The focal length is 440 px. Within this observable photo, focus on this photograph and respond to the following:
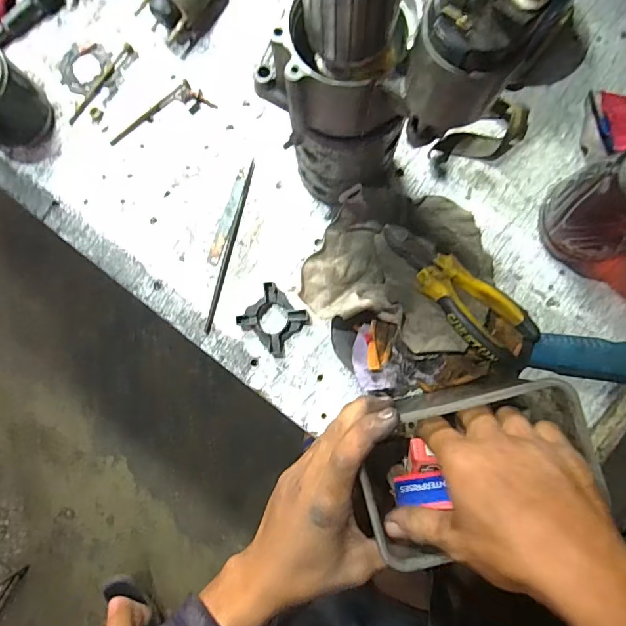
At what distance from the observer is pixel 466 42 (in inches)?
7.25

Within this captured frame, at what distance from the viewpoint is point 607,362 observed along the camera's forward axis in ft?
1.31

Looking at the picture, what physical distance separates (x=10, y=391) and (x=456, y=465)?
5.105 feet

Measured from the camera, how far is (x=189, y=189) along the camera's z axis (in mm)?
445

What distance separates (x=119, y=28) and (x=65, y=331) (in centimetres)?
116.3

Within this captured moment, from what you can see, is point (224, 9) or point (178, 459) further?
point (178, 459)

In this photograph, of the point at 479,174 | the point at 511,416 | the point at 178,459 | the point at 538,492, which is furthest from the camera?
the point at 178,459

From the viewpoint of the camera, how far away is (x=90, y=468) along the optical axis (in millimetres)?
1317

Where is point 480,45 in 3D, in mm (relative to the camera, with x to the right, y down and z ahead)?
(67, -108, 183)

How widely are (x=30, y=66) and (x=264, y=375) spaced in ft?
1.36

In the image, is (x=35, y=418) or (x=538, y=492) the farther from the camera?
(x=35, y=418)

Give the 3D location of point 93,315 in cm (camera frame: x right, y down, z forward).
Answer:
(-71.7, 1.1, 138.9)

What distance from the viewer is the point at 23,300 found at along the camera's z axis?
140.0 centimetres

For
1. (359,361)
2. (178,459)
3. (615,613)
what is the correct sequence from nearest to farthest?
(615,613)
(359,361)
(178,459)

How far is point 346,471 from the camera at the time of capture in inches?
11.56

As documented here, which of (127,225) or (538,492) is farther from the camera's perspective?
(127,225)

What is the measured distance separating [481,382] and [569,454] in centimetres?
11.9

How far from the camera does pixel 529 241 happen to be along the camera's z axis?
0.43 meters

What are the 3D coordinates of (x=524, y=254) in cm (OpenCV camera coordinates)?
(19.8, -5.5, 42.7)

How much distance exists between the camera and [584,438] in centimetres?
30.6

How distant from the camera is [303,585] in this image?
12.40 inches

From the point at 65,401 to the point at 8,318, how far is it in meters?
0.34

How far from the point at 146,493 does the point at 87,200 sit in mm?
1155
